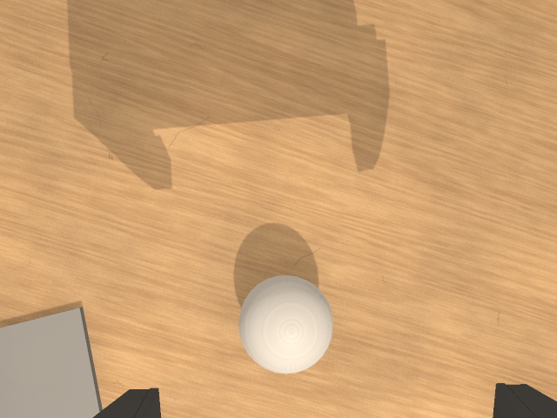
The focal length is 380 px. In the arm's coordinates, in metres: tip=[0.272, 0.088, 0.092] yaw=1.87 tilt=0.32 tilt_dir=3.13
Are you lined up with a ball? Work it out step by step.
Ball: pixel (285, 324)
Spot straight below the gripper: (298, 353)
Offset right in the image ≈ -0.004 m
Offset up in the image ≈ 0.011 m
Image right, in the arm's axes = (cos(yaw), sin(yaw)) = (cos(1.87), sin(1.87)) = (-0.295, 0.956)
Image up, in the arm's axes = (-sin(yaw), cos(yaw)) = (-0.956, -0.295)
Move = offset right × image right + offset up × image up = -0.004 × (-0.295, 0.956) + 0.011 × (-0.956, -0.295) = (-0.009, -0.007) m
New position = tip + move = (0.272, 0.088) + (-0.009, -0.007) = (0.263, 0.081) m
Distance to move = √((-0.009)² + (-0.007)²) = 0.011 m
Lined up (within 0.02 m)? 0.011 < 0.02, so yes
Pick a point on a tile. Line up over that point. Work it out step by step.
Tile: pixel (48, 368)
Spot straight below the gripper: (298, 353)
Offset right in the image ≈ -0.105 m
Offset up in the image ≈ -0.012 m
Image right, in the arm's axes = (cos(yaw), sin(yaw)) = (cos(1.87), sin(1.87)) = (-0.295, 0.956)
Image up, in the arm's axes = (-sin(yaw), cos(yaw)) = (-0.956, -0.295)
Move = offset right × image right + offset up × image up = -0.105 × (-0.295, 0.956) + (-0.012) × (-0.956, -0.295) = (0.042, -0.097) m
New position = tip + move = (0.272, 0.088) + (0.042, -0.097) = (0.314, -0.009) m
Distance to move = √(0.042² + (-0.097)²) = 0.106 m
Lined up before moving (within 0.02 m)? 0.106 ≥ 0.02, so no
